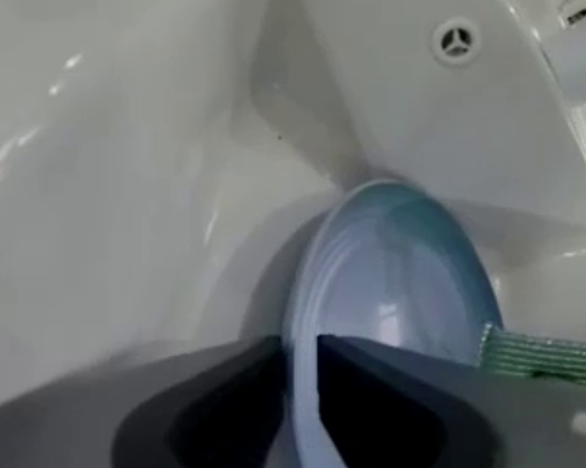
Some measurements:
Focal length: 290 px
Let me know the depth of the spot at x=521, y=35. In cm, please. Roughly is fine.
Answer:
about 11 cm
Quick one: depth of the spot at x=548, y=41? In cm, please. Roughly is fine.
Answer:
about 13 cm
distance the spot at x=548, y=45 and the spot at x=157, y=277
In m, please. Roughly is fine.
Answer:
about 0.27 m
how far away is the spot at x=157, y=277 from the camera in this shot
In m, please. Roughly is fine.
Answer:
about 0.13 m
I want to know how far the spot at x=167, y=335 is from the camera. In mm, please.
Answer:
about 128 mm
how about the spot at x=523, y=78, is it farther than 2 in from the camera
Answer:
yep
